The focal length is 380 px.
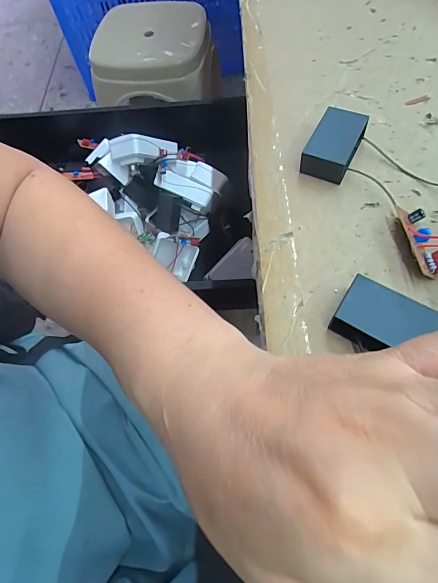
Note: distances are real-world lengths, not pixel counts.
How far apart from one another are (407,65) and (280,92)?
102 mm

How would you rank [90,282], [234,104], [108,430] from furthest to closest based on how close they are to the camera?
[234,104] > [108,430] > [90,282]

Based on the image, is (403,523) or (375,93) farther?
(375,93)

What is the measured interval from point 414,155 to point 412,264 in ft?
0.283

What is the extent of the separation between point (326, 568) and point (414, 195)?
21.2 cm

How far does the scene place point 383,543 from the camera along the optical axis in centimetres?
8.6

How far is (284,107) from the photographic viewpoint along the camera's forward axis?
27.8 cm

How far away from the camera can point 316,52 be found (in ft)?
1.008

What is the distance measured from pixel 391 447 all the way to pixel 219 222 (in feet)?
1.533

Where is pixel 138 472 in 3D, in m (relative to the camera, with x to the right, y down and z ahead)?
(-0.073, 0.163, 0.357)

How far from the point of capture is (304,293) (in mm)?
210

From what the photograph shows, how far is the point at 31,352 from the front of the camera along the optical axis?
0.387 metres

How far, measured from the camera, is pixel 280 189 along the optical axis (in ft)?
0.799

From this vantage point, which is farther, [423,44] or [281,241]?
[423,44]

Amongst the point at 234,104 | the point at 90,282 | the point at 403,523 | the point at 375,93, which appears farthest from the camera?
the point at 234,104

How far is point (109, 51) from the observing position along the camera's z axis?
2.980ft

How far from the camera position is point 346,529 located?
0.088m

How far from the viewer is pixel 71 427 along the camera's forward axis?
32.4cm

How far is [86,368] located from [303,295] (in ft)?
0.833

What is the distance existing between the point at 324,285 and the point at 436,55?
0.229m

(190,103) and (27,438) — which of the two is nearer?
(27,438)

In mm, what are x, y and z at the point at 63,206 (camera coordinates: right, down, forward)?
(-89, -49, 219)

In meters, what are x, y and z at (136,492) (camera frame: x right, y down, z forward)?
(-0.075, 0.183, 0.360)
